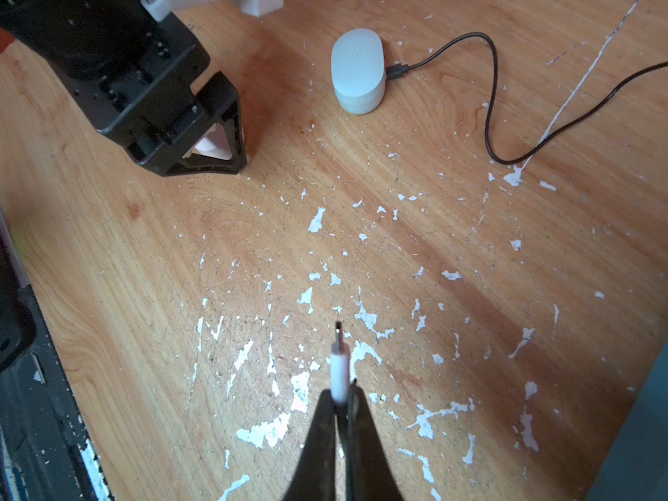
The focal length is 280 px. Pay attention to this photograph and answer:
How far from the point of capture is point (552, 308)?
0.165 metres

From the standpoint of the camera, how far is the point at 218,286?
0.223m

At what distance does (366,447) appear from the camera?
7.1cm

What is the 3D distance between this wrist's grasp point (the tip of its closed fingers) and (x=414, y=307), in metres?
0.102

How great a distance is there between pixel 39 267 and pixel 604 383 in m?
0.446

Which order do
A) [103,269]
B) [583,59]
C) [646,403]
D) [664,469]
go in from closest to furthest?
1. [664,469]
2. [646,403]
3. [583,59]
4. [103,269]

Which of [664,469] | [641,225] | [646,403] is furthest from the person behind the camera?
[641,225]

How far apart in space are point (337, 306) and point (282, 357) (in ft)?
0.166

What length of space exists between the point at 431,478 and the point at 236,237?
0.655ft

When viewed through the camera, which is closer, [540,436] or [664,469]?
[664,469]

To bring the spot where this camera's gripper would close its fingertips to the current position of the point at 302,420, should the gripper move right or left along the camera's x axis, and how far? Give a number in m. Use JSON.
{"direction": "left", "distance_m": 0.024}

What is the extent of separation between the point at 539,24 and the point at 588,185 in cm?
12.8

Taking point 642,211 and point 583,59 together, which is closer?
point 642,211

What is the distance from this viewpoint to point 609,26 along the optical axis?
0.635 feet

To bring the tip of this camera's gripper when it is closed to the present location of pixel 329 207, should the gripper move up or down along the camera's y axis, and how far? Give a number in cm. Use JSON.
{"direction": "up", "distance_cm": 8.0}

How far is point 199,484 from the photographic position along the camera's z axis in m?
0.192

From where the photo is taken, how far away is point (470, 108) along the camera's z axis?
0.206 m

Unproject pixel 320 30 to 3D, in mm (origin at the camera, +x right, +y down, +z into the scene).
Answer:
(-12, -192, 258)

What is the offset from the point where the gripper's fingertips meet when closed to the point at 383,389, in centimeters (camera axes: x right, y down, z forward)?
(2.8, 3.3, 8.2)

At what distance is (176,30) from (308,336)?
18.1cm

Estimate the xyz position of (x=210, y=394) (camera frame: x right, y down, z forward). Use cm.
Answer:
(-8.8, 9.5, 20.5)

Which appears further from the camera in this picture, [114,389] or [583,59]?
[114,389]

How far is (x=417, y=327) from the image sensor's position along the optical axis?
181 millimetres

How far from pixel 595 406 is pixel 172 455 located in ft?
0.871

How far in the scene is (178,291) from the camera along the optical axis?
0.231 meters

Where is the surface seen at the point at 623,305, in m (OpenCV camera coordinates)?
(0.167, 0.030, 0.157)

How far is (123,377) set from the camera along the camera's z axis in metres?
0.225
